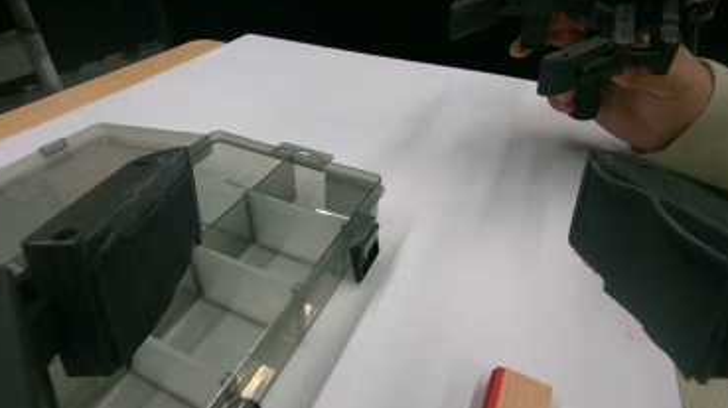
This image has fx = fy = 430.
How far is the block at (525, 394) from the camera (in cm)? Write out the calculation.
Real size ≈ 2.7 cm
Endpoints: (486, 394), (551, 394)
Size in the image = 551 − 486 = 65 px
Distance from the camera = focal length × real size ÷ size in the image = 430 × 2.7 ÷ 65 = 17.9 cm
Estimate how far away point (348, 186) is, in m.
0.273
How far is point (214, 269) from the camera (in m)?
0.212
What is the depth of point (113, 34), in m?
2.283
